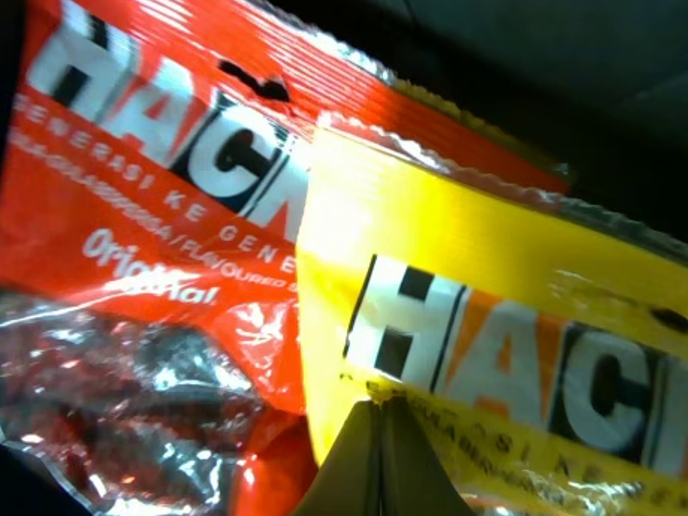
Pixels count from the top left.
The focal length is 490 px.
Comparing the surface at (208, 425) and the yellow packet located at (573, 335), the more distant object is the surface at (208, 425).
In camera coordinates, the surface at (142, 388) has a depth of 0.118 meters.
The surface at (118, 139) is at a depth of 0.099 meters.
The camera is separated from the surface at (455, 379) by 0.084 meters.
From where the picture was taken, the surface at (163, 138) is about 0.098 meters away.
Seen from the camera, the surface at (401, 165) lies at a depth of 0.081 meters.
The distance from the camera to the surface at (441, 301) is 0.084 meters.
